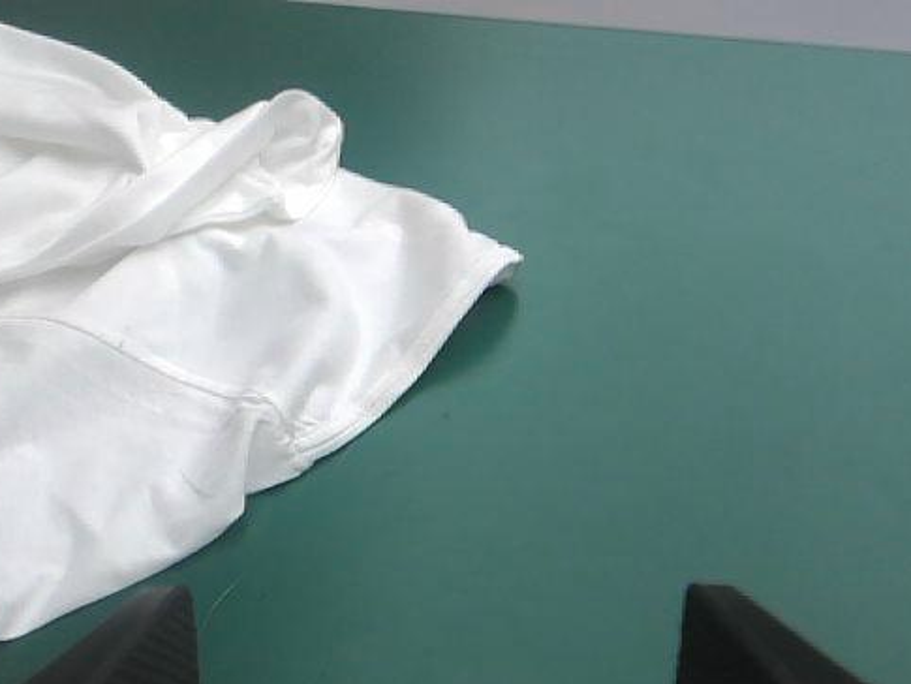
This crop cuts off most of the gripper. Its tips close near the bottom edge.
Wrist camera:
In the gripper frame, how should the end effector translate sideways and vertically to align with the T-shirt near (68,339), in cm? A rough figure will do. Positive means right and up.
(-15, -4)
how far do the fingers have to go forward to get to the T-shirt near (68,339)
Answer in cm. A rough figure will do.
26
